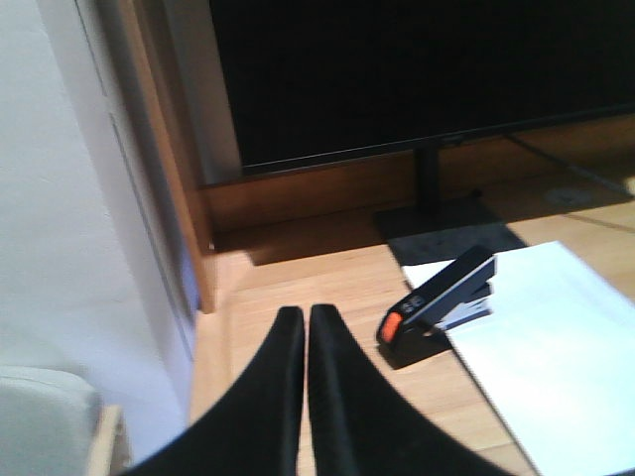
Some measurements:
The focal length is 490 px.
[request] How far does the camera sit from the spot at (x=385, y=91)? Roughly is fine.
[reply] The camera sees the spot at (x=385, y=91) at a depth of 58 cm.
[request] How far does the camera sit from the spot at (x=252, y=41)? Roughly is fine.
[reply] The camera sees the spot at (x=252, y=41) at a depth of 54 cm.
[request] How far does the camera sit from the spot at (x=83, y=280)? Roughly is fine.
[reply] The camera sees the spot at (x=83, y=280) at a depth of 57 cm.
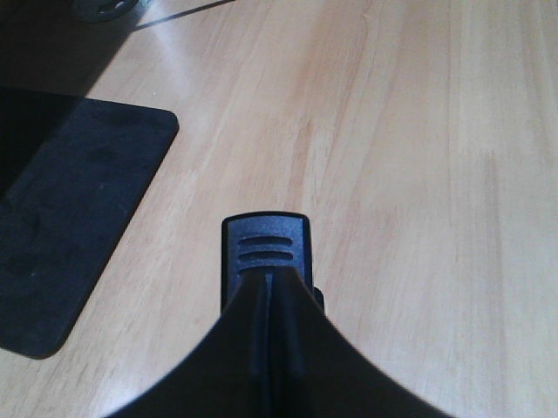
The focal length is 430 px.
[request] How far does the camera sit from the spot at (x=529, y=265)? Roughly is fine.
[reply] The camera sees the spot at (x=529, y=265) at a depth of 22 cm.
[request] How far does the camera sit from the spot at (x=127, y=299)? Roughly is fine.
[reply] The camera sees the spot at (x=127, y=299) at a depth of 24 cm.
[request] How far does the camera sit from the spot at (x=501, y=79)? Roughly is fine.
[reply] The camera sees the spot at (x=501, y=79) at a depth of 30 cm.
